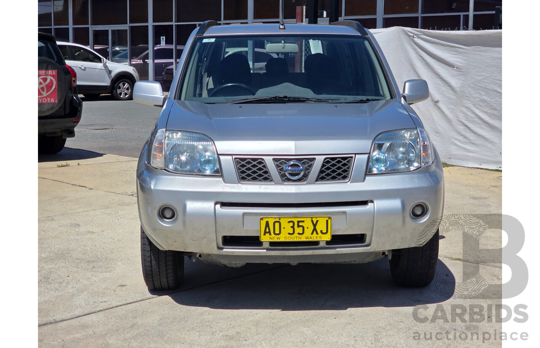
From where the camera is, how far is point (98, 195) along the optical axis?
6652 millimetres

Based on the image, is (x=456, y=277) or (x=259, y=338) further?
(x=456, y=277)

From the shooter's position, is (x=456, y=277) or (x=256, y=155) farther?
(x=456, y=277)

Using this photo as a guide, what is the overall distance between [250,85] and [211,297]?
1571 mm

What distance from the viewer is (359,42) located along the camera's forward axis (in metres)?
4.69

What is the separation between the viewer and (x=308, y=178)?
10.9 ft

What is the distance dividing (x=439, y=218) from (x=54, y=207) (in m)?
4.15

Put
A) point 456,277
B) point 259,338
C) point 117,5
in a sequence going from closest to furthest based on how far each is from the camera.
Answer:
point 259,338 → point 456,277 → point 117,5

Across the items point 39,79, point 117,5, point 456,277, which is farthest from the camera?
point 117,5

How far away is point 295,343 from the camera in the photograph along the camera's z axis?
314 centimetres

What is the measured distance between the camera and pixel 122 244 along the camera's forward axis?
492 cm

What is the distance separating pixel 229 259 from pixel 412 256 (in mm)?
1181

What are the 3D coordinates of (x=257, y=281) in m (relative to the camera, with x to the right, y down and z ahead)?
(-0.09, 0.75, 4.09)

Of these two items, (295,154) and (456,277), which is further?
(456,277)

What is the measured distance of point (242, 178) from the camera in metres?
3.32

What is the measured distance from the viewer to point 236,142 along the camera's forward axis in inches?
132

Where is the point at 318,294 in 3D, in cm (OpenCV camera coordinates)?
(32, 79, 387)

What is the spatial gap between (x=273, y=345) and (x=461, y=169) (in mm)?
6044

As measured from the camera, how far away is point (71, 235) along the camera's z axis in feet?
16.9

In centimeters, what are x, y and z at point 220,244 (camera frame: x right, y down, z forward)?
(-28, 40, 334)

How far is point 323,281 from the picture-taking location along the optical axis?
4105 millimetres

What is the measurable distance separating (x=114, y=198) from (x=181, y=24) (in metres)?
17.7

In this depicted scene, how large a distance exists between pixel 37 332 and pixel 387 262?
2.56 metres
